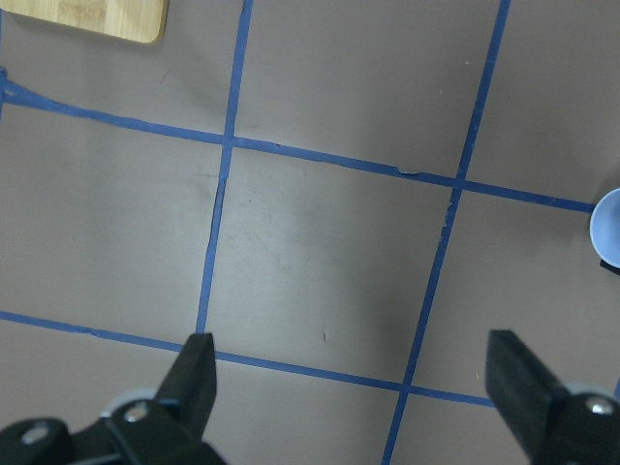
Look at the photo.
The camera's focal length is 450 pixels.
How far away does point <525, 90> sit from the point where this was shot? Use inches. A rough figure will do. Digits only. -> 17
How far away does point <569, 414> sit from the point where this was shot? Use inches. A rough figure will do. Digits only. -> 4
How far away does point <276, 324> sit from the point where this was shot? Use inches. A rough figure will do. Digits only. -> 20
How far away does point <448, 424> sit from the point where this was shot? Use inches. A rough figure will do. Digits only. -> 21
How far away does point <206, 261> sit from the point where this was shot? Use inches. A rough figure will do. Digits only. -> 19
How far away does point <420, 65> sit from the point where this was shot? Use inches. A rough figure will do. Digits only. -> 17
